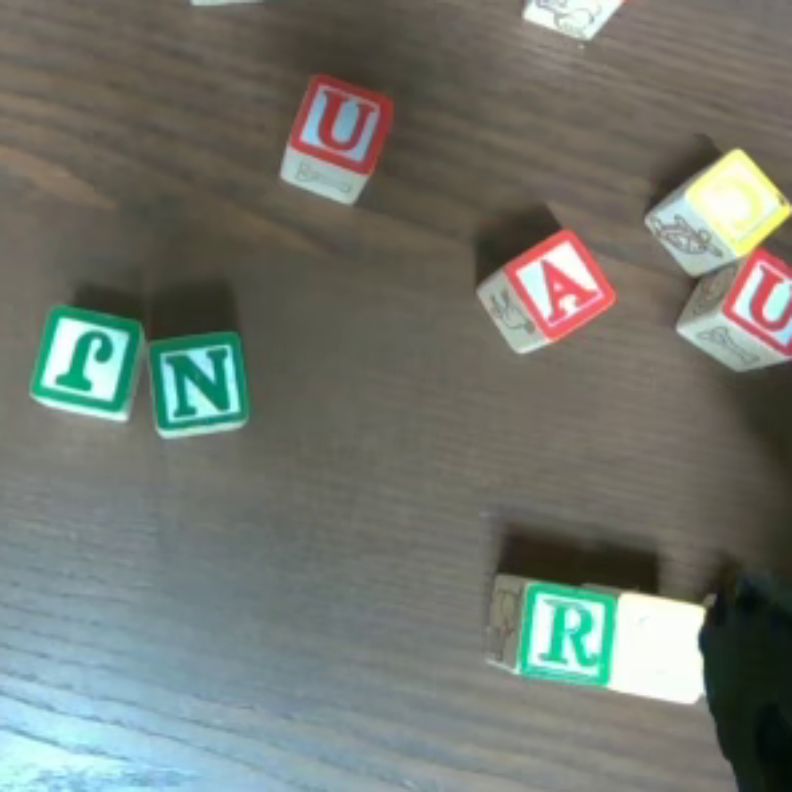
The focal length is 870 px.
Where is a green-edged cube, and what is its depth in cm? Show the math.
Pixel: (552, 622)
Edge pixels: (491, 622), (613, 640)
Size in pixels = sqrt((613 - 491)^2 + (640 - 622)^2) = 123 px
Actual size ≈ 3.8 cm
Depth = focal length * actual size / size in pixels = 870 * 3.8 / 123 = 26.9 cm
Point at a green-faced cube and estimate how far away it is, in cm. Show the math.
Pixel: (89, 346)
Edge pixels: (78, 413), (98, 313)
Size in pixels = sqrt((98 - 78)^2 + (413 - 313)^2) = 102 px
Actual size ≈ 3.2 cm
Depth = focal length * actual size / size in pixels = 870 * 3.2 / 102 = 27.3 cm
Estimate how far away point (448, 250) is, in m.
0.32
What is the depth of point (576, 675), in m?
0.27
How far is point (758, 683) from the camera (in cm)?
8.2
